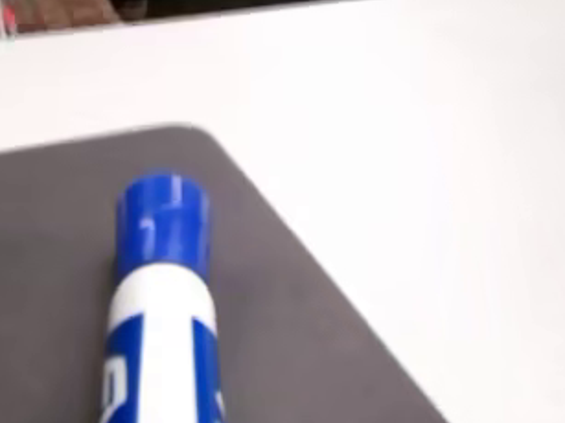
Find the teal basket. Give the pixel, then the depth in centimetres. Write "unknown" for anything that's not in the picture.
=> unknown
Give the pixel coordinates of a pale table. Write "unknown" for anything that's not in the picture.
=> [523, 184]
